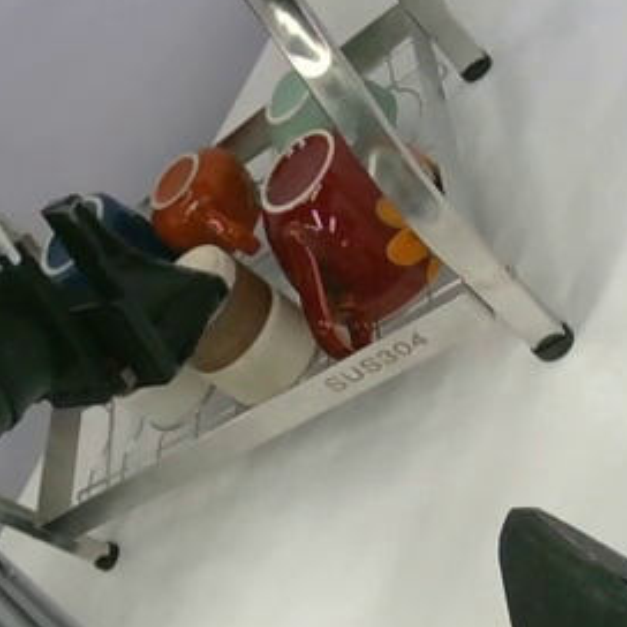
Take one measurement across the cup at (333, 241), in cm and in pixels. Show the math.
True size ≈ 10.9 cm
Opposite edges: (274, 162), (387, 314)
Apparent size = √((387 − 274)² + (314 − 162)²) = 189 px
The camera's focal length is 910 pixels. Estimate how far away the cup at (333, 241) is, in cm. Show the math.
Distance = focal length × true size / apparent size = 910 × 10.9 / 189 = 52.5 cm
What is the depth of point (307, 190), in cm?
48.9
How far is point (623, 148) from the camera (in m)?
0.53
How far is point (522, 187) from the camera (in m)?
0.57
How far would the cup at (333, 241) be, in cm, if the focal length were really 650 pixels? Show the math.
Distance = focal length × true size / apparent size = 650 × 10.9 / 189 = 37.5 cm
